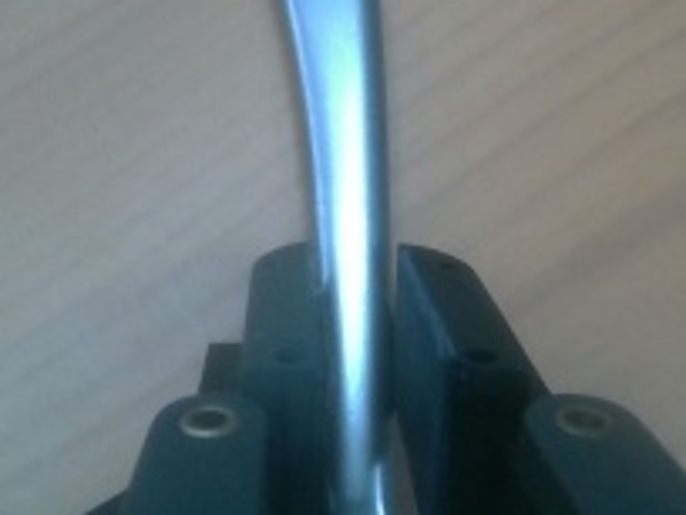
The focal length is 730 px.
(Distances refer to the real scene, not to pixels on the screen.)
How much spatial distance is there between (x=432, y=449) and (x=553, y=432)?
0.047 ft

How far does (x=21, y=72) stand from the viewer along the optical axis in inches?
4.62

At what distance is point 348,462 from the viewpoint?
0.302 feet

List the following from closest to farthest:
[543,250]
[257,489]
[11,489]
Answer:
[257,489] < [11,489] < [543,250]

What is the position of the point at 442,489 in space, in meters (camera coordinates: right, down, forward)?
(0.010, 0.024, 0.077)

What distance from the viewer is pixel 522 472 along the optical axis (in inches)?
2.78

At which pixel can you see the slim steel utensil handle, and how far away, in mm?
(334, 112), 106 mm

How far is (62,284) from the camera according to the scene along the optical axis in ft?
0.36

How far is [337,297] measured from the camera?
3.78 inches

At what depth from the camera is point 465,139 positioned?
12.8cm

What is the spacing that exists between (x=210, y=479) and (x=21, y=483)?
0.06 metres

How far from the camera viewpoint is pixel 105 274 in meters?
0.11

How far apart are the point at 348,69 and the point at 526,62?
0.04 m

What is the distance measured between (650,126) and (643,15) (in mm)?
23

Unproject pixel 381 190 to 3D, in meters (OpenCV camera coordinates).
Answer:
(0.005, -0.010, 0.104)

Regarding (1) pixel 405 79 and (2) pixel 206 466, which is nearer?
(2) pixel 206 466

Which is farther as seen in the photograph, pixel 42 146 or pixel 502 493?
pixel 42 146

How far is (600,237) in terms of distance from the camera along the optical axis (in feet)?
0.42
